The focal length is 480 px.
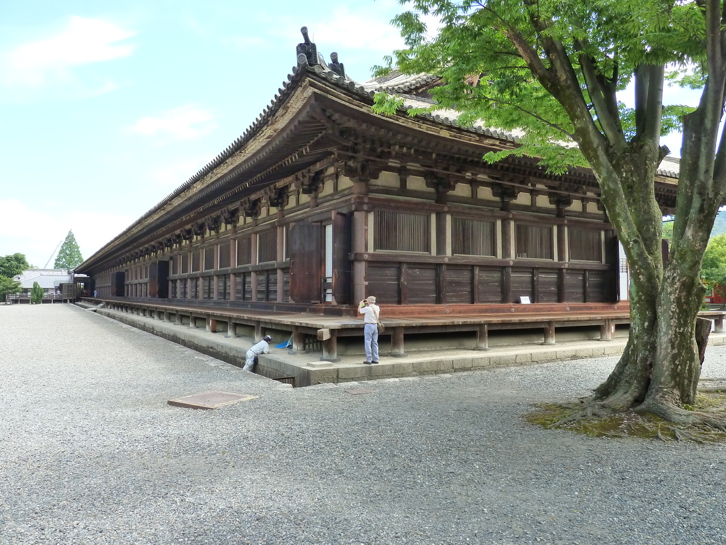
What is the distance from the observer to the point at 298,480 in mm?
3586

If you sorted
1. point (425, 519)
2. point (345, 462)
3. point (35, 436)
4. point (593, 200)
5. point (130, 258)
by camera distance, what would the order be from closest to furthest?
point (425, 519)
point (345, 462)
point (35, 436)
point (593, 200)
point (130, 258)

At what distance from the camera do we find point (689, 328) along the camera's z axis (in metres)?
5.11

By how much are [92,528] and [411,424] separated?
10.2 ft

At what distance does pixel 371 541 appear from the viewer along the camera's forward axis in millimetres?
2688

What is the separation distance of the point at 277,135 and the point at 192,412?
578 cm

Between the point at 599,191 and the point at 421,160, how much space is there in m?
6.12

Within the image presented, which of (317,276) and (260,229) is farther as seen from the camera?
(260,229)

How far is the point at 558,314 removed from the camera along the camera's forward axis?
10.8m

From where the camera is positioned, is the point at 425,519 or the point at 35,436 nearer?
the point at 425,519

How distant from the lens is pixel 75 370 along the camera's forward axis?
9.10m

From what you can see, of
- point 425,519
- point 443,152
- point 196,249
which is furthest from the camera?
point 196,249

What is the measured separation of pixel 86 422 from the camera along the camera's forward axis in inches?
209

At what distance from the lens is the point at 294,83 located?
322 inches

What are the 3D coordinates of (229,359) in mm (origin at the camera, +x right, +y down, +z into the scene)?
(-2992, 1947, 10836)

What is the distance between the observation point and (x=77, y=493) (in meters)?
3.37

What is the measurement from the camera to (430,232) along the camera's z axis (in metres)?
11.1

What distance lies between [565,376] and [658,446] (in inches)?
152

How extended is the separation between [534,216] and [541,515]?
10587 mm

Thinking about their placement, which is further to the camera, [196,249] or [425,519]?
[196,249]

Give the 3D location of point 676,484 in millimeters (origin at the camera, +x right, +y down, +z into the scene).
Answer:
(2262, 1525, 3484)

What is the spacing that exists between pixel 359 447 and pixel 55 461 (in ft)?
8.40

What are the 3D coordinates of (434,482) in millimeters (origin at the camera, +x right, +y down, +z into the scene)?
(523, 1533, 3523)
